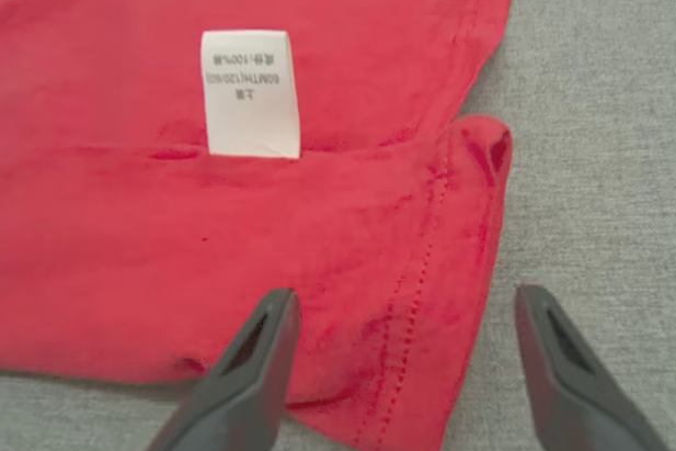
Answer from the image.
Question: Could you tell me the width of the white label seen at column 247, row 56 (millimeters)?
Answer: 25 millimeters

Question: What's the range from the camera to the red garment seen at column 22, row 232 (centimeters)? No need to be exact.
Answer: 16 centimeters

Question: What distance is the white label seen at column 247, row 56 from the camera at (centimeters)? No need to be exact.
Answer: 14 centimeters

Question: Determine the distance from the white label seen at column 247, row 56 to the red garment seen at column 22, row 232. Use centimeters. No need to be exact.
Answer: 9 centimeters

